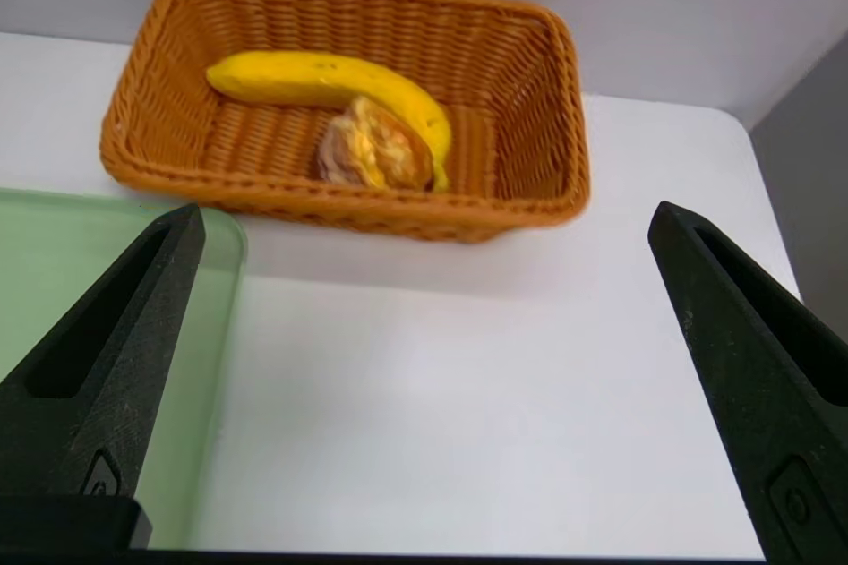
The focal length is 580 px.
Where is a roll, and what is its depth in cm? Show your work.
Position in the image: (373, 156)
Endpoints: (323, 136), (426, 151)
Size in pixels = sqrt((426 - 323)^2 + (151 - 136)^2) = 104 px
Physical size ≈ 6.8 cm
Distance = focal length * physical size / size in pixels = 580 * 6.8 / 104 = 37.9 cm
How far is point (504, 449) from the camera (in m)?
0.357
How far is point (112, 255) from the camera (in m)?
0.400
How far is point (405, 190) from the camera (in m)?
0.338
